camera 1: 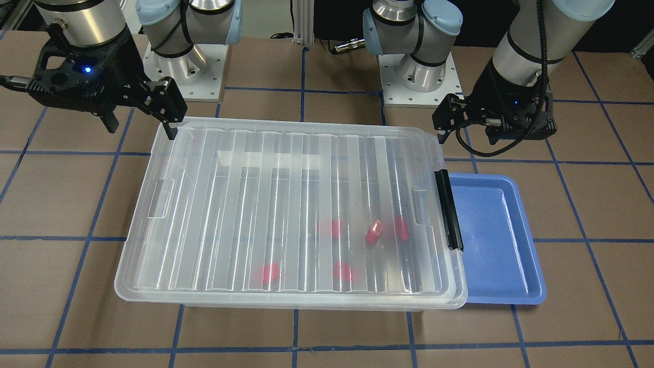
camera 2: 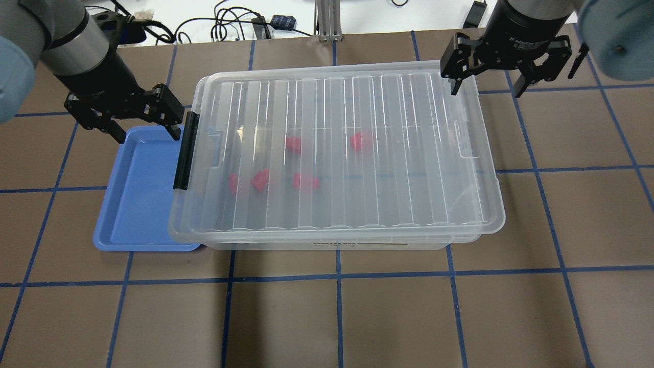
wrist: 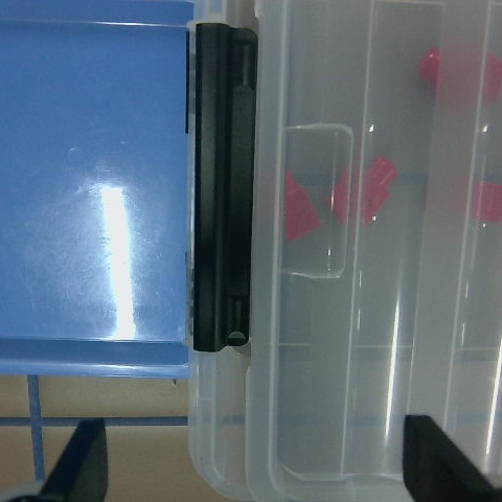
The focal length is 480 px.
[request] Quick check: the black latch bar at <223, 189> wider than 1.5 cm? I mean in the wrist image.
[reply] yes
